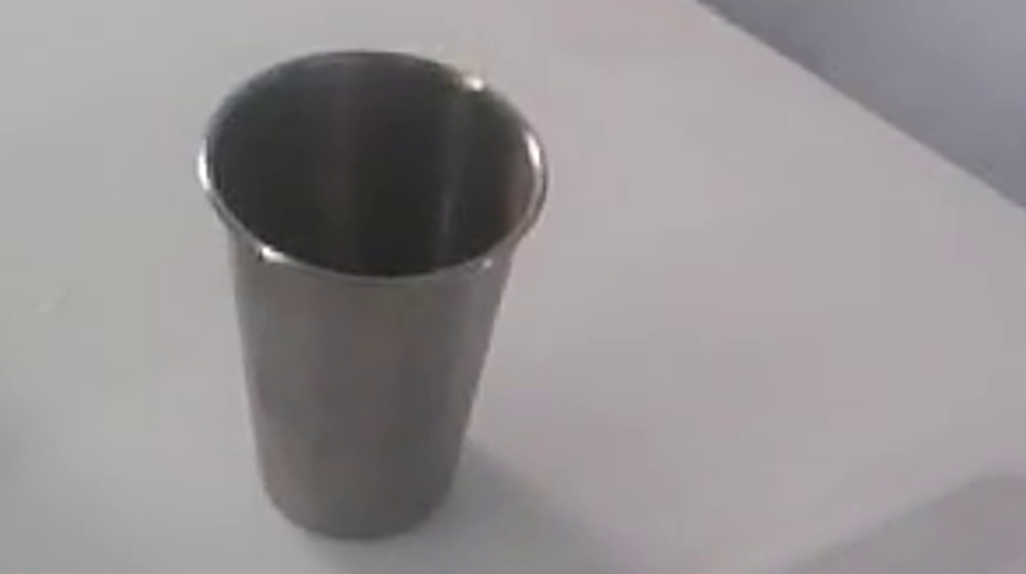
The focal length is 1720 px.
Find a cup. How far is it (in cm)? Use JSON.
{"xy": [376, 180], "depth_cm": 48.1}
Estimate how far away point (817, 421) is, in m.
0.567
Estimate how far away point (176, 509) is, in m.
0.519
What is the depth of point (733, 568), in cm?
52.3
